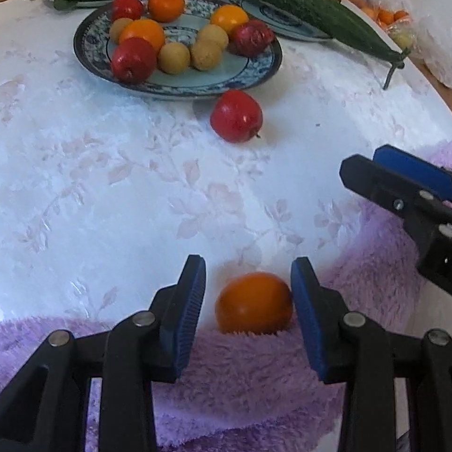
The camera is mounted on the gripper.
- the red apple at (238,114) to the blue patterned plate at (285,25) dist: 20.6 centimeters.
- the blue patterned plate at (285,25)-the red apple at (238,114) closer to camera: The red apple.
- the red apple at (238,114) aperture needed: 3.1 centimeters.
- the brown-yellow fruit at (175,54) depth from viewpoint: 18.3 centimeters.
